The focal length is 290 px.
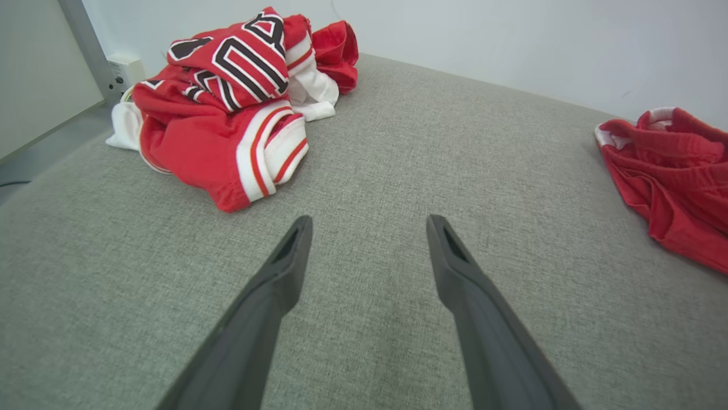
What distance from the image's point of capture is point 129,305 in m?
0.138

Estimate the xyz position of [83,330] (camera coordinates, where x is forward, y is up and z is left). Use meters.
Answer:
(0.130, -0.062, 0.139)

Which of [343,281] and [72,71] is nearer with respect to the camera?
[343,281]

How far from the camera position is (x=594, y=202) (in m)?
0.206

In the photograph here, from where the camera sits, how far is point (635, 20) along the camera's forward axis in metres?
0.445

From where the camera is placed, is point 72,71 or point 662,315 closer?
point 662,315

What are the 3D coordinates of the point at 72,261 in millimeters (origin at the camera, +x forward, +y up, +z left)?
(150, -32, 165)

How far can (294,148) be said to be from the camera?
7.54 inches

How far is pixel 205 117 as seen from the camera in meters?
0.181

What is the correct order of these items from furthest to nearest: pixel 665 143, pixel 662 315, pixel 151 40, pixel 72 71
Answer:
pixel 151 40 > pixel 72 71 > pixel 665 143 > pixel 662 315

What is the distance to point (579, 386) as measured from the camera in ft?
0.416

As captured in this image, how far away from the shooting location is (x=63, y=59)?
1.923 ft

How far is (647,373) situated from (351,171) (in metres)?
0.205

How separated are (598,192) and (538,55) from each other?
1.380 ft

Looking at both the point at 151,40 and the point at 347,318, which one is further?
the point at 151,40

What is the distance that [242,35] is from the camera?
196 mm

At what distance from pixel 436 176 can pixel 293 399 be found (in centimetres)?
16.4

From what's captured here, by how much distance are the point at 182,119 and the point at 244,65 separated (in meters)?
0.055

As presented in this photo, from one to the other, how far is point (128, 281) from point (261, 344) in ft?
0.419

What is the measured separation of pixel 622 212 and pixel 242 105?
0.286m

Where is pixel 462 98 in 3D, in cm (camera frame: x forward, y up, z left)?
(31.5, 11.8, -10.8)

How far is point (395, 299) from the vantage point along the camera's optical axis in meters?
0.149

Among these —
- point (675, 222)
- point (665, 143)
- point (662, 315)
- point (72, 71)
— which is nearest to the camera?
point (662, 315)
